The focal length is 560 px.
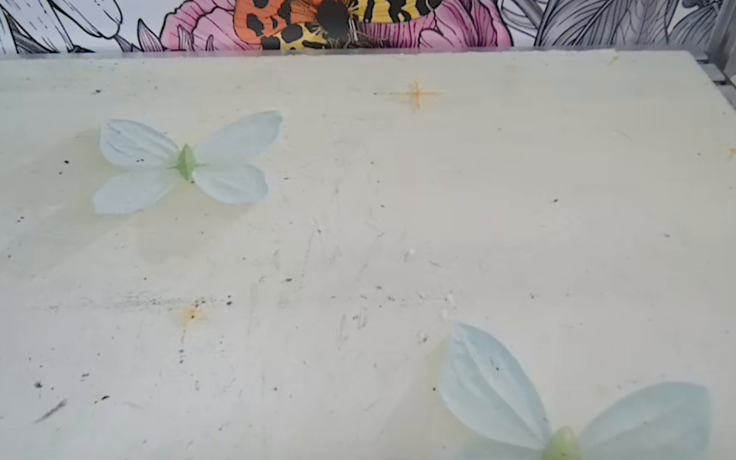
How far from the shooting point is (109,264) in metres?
0.27

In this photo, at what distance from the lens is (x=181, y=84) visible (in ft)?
1.24

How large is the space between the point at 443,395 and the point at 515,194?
0.12 m

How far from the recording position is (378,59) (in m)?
0.39

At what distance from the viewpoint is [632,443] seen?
0.20 meters

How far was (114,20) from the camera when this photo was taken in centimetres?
42.9

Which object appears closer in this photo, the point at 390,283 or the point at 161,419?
the point at 161,419

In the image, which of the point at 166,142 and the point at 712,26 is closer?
the point at 166,142

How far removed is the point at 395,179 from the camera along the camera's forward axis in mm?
304

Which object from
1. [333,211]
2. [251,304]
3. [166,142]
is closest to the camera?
[251,304]

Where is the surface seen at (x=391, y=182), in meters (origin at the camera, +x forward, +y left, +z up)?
(0.303, -0.013, 0.023)

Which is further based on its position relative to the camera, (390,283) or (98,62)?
(98,62)

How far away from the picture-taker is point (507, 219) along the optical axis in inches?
10.97

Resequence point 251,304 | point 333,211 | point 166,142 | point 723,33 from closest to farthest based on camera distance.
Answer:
point 251,304 → point 333,211 → point 166,142 → point 723,33

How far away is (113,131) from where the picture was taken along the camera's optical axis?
346mm

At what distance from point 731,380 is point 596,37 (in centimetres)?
29.5

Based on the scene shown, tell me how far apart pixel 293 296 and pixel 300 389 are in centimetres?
4.5

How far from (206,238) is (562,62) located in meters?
0.26

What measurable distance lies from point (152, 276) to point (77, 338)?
3.9 cm

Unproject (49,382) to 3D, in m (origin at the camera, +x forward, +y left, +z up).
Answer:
(0.229, 0.124, -0.057)

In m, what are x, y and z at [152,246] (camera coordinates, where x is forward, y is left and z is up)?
(0.278, 0.102, -0.009)

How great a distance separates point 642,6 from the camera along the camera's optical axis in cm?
41.4

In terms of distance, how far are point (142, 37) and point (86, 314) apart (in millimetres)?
254
